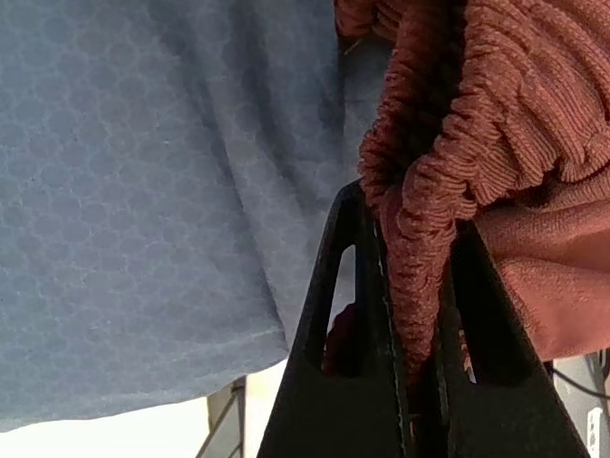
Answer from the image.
[request] between the point at (123, 388) and the point at (319, 70) which is further from camera
a. the point at (123, 388)
b. the point at (319, 70)
[reply] a.
[request] Measure the point at (240, 147) to the point at (319, 70), straight line.
a. 1.2 inches
b. 0.3 inches
c. 0.1 inches
d. 0.6 inches
[reply] a.
[request] Is the point at (174, 46) more distant from the camera than 4.5 inches?
a. No
b. Yes
[reply] b.
[request] Tell me the distance between the camera and the point at (54, 230).
a. 12.1 inches
b. 6.7 inches
c. 3.7 inches
[reply] b.
[request] What is the depth value of the point at (240, 147)?
a. 29.1 inches
b. 13.3 inches
c. 6.1 inches
d. 63.6 inches
[reply] c.
[request] So how far away from us is the point at (584, 313) in this picture?
a. 6.0 inches
b. 3.2 inches
[reply] a.
[request] Give me the range from the camera to the point at (601, 316).
a. 6.0 inches
b. 2.9 inches
[reply] a.
